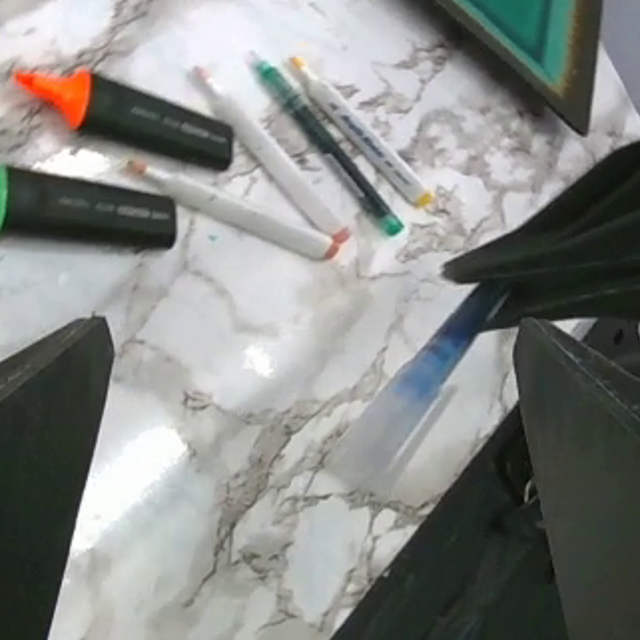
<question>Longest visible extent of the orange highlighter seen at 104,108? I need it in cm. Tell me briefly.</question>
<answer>The length of the orange highlighter seen at 104,108 is about 9.8 centimetres.</answer>
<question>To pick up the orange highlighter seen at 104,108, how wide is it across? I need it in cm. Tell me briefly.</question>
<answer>Width-wise, the orange highlighter seen at 104,108 comes in at 2.4 centimetres.</answer>
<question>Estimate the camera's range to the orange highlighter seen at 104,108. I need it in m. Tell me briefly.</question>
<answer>The orange highlighter seen at 104,108 appears at a camera distance of 0.320 metres.</answer>
